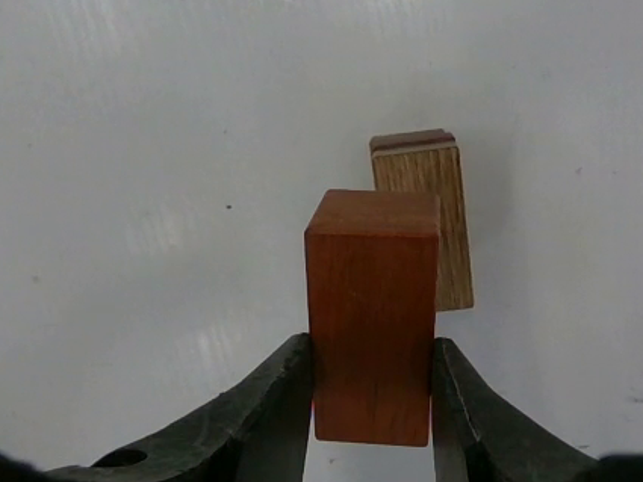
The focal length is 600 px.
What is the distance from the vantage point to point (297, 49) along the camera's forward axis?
9.33 inches

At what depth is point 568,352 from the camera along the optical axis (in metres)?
0.259

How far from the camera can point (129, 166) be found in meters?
0.262

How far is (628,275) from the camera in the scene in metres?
0.245

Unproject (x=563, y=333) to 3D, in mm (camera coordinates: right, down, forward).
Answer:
(110, 42, 257)

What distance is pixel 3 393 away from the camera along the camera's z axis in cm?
30.7

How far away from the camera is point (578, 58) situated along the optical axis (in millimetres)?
222

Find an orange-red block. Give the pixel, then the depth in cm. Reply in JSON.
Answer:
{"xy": [372, 312], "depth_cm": 14.0}

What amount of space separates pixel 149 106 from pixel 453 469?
20.9cm

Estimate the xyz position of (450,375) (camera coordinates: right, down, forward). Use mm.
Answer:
(24, 25, 109)

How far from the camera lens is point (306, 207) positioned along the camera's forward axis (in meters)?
0.256

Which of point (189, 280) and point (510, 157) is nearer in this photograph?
point (510, 157)

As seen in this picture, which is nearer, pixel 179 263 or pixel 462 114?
pixel 462 114

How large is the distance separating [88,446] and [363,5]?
0.250 meters

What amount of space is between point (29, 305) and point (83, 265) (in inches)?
1.42

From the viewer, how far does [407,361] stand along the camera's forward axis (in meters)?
0.144

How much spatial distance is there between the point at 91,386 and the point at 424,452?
166 mm

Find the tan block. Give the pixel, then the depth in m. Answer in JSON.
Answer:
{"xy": [453, 245], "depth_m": 0.211}

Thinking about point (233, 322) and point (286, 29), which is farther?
point (233, 322)
